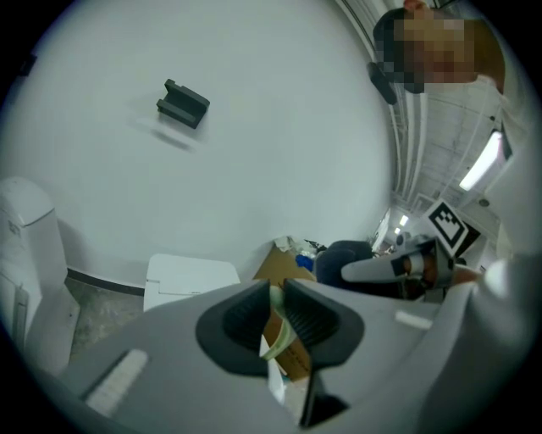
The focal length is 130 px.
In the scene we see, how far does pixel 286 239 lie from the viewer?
947 mm

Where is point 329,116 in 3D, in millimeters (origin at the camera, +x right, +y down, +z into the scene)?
(359, -664, 670)

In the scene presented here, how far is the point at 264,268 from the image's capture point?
968 millimetres

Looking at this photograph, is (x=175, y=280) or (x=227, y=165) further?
(x=227, y=165)

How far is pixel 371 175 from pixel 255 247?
1.63m

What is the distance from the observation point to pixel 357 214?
5.262 ft

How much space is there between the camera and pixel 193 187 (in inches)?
19.88

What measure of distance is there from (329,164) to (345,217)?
82.5 cm

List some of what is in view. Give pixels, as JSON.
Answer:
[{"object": "brush handle", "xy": [284, 334]}]

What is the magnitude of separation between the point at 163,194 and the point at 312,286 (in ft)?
2.09

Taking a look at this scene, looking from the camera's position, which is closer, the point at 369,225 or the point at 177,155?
the point at 177,155

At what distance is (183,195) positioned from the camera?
1.621 ft

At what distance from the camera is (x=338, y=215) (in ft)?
4.24

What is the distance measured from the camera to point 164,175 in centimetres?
41.6

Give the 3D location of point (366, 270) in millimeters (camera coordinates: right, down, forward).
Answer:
(106, 62, 122)

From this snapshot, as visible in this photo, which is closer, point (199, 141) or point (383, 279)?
point (383, 279)

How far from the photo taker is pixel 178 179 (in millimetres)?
455

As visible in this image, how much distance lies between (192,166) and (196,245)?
1.364 ft
